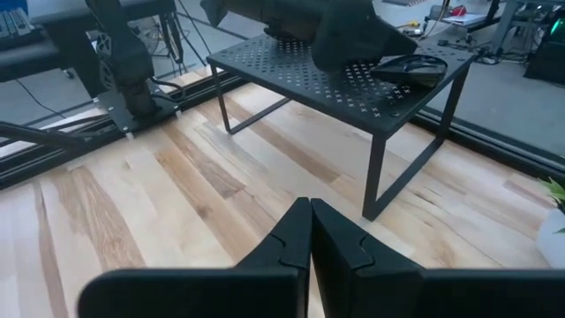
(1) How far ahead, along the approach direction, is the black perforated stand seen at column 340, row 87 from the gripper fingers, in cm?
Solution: The black perforated stand seen at column 340, row 87: 26.9 cm.
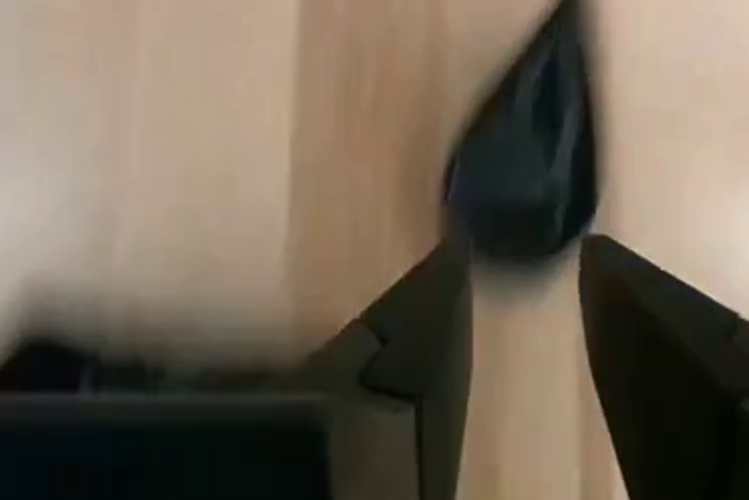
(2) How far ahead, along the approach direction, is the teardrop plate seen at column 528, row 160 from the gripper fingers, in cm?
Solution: The teardrop plate seen at column 528, row 160: 8.7 cm.
